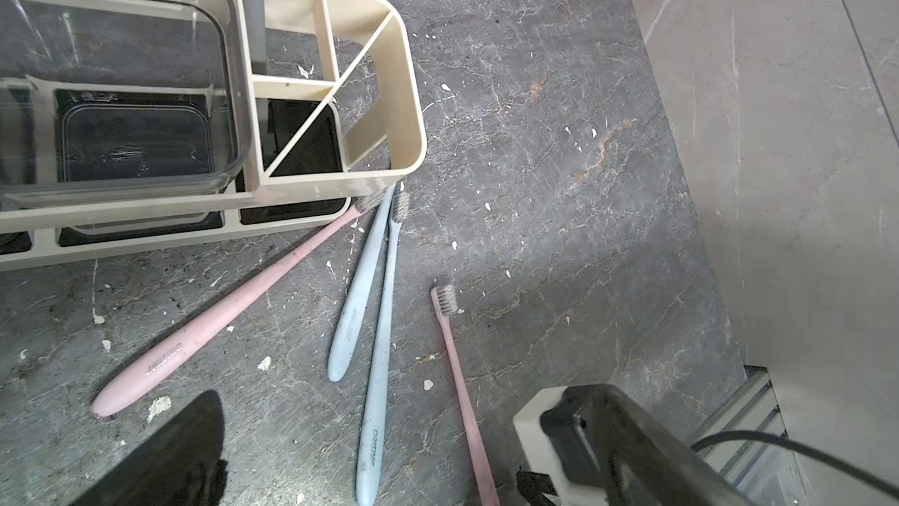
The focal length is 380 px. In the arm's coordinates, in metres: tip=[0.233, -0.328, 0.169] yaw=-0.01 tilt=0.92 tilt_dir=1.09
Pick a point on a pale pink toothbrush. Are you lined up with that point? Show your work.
Pale pink toothbrush: at (446, 307)
Spot straight below the gripper: (276, 369)
Error right in the picture ~ 0.121 m
Error up in the picture ~ 0.035 m
Picture right, in the arm's axes = (cos(yaw), sin(yaw)) = (cos(-0.01), sin(-0.01)) = (1.000, -0.010)
Picture up, in the arm's axes = (-sin(yaw), cos(yaw)) = (0.010, 1.000)
Move = error right * picture right + error up * picture up = 0.121 * (1.000, -0.010) + 0.035 * (0.010, 1.000) = (0.121, 0.034) m
Goal = tip + move = (0.233, -0.328) + (0.121, 0.034) = (0.354, -0.294) m
Length of the move = sqrt(0.121**2 + 0.034**2) = 0.126 m
Lined up (within 0.02 m)? 0.126 >= 0.02, so no
